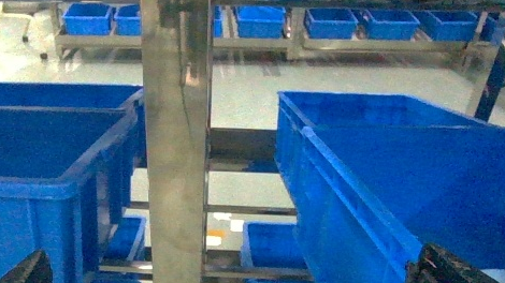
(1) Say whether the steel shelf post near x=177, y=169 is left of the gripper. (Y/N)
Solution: Y.
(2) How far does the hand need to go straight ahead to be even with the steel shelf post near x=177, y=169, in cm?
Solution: 16.5 centimetres.
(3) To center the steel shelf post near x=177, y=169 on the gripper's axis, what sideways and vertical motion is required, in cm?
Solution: 1.9 centimetres to the left; 7.2 centimetres down.
